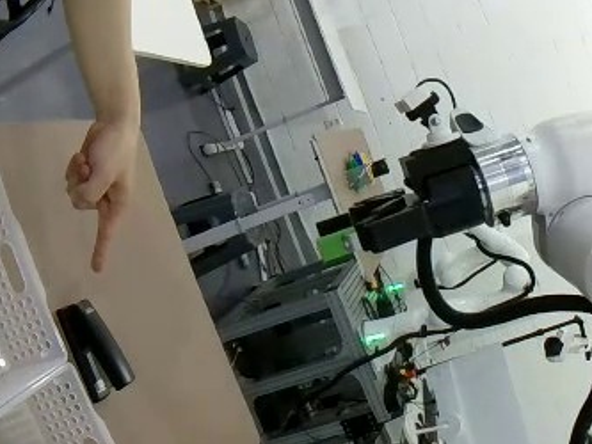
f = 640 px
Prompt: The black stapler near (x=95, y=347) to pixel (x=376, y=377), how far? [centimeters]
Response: About 205.4 centimeters, straight-line.

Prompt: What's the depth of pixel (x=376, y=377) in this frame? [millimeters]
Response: It's 2634 millimeters away.

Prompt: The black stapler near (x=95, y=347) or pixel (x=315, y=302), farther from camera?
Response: It's pixel (x=315, y=302).

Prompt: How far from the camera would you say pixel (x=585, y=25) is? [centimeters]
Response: Roughly 368.9 centimeters.

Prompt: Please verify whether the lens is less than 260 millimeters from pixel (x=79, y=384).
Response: no

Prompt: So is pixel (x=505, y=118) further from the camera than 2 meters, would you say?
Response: yes

